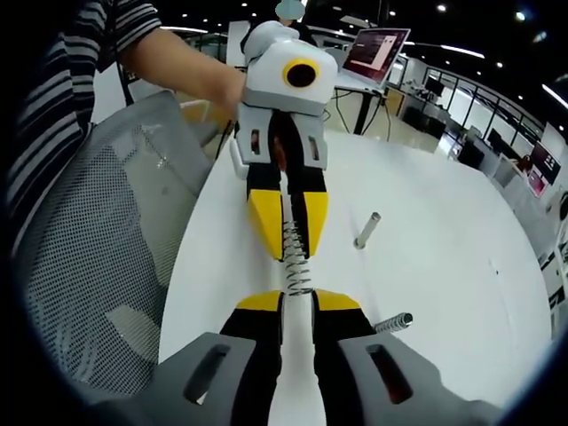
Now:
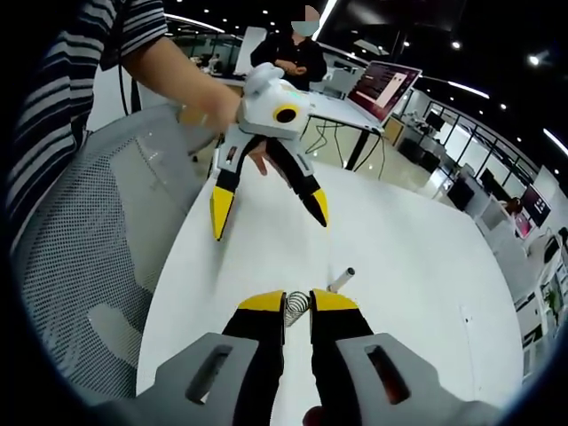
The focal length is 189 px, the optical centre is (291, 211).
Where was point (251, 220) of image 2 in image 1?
hidden
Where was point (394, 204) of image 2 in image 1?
[407, 162]
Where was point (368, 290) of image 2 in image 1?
[396, 243]
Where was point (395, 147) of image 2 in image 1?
[399, 117]
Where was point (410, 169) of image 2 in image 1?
[417, 137]
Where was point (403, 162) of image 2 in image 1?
[409, 131]
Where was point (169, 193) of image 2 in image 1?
[181, 174]
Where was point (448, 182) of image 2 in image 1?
[457, 146]
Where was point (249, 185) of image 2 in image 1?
hidden
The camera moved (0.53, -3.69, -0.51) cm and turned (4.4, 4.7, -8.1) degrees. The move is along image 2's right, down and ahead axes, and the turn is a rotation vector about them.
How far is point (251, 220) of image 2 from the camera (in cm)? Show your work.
Same point in image 1: hidden, so can't triangulate
Estimated depth ≈ 30.7 cm
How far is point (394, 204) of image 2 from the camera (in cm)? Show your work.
Same point in image 1: (407, 162)
Lens distortion: too large to triangulate
Estimated depth ≈ 48.3 cm
